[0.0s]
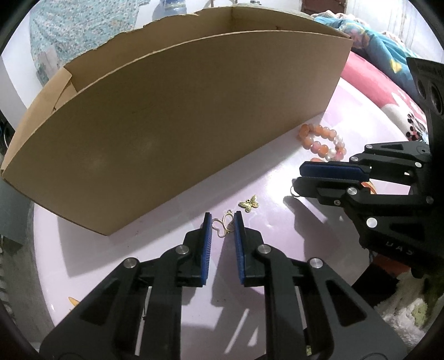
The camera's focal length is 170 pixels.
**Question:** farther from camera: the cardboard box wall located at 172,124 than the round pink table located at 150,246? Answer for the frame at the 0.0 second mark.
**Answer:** no

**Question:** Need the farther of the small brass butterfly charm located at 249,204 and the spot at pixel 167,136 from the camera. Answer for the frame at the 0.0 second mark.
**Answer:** small brass butterfly charm located at 249,204

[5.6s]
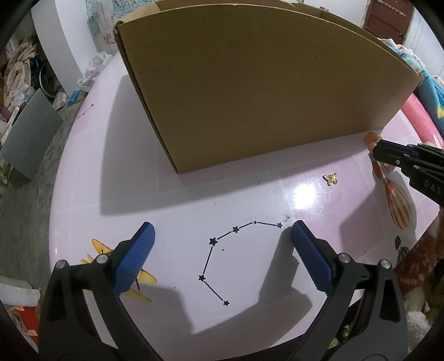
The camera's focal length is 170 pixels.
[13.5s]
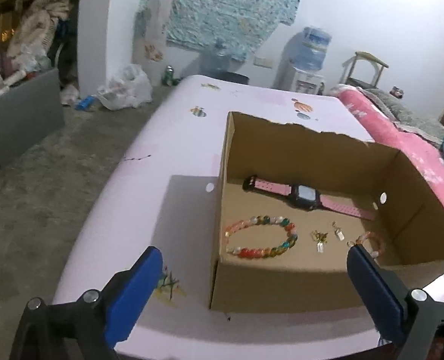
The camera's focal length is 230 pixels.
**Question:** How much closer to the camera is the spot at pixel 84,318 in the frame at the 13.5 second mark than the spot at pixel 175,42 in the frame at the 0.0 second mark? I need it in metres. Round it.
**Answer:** 0.15

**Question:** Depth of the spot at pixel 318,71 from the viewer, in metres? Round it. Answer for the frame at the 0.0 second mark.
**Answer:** 0.11

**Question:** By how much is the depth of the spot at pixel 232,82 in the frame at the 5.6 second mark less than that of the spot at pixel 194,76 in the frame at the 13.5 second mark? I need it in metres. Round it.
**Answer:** 0.67

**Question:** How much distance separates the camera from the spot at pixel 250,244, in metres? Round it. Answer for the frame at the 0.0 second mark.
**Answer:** 0.08

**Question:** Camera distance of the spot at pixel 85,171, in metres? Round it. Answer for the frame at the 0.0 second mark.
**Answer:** 0.07

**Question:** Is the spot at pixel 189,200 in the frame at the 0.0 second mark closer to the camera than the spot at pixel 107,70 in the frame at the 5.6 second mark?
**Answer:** yes

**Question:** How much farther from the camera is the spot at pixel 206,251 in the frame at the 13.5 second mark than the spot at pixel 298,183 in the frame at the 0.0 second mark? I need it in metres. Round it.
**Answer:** 0.14

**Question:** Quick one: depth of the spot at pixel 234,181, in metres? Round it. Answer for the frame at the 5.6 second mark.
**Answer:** 0.13

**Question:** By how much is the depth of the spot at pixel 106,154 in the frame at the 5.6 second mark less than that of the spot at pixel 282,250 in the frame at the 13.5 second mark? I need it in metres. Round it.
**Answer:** 0.13

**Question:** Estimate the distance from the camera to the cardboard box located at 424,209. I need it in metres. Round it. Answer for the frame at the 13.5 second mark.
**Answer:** 0.24

